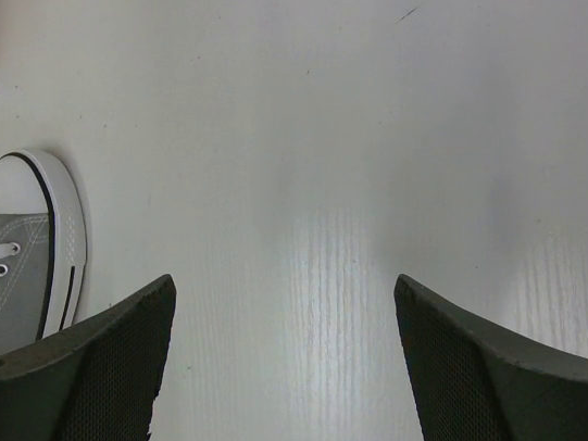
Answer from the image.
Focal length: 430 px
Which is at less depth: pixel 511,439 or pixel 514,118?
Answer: Pixel 511,439.
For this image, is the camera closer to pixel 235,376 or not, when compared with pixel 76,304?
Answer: Yep.
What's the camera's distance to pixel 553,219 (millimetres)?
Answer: Roughly 201 millimetres.
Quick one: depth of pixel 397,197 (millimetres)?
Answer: Roughly 231 millimetres.
